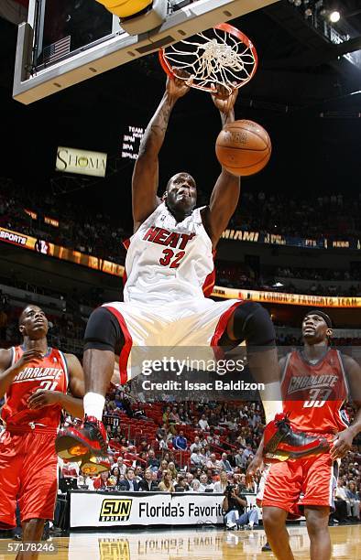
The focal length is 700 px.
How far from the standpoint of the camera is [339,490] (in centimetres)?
1520

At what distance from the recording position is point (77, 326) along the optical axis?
938 inches

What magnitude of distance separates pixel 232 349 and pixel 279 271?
90.4 feet

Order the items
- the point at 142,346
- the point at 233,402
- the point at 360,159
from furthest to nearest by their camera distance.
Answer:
the point at 360,159
the point at 233,402
the point at 142,346

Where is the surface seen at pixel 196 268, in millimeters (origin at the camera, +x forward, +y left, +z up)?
(4230, -97, 70)

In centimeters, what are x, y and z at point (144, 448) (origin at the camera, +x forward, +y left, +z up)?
(1454, 76, -353)

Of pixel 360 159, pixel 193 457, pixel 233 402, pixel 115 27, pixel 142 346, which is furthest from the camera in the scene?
pixel 360 159

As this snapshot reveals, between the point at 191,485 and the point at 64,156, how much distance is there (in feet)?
44.9

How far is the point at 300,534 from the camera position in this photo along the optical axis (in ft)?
39.5

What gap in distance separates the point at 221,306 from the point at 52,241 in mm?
20413

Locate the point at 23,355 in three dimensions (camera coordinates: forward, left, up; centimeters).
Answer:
(459, 103, -50)

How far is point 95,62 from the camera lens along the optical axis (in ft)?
16.4

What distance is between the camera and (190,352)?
409cm

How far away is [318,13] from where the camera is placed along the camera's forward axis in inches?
730

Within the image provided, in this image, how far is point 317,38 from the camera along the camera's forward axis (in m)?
19.1

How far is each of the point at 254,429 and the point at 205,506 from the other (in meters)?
6.86

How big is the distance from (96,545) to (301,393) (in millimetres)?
4615

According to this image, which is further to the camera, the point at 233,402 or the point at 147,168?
the point at 233,402

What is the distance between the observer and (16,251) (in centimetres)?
2322

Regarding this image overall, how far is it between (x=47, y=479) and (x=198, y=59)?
3.22 meters

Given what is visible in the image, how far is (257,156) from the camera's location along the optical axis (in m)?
4.39

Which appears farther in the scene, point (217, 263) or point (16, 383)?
point (217, 263)

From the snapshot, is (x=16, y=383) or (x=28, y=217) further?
(x=28, y=217)
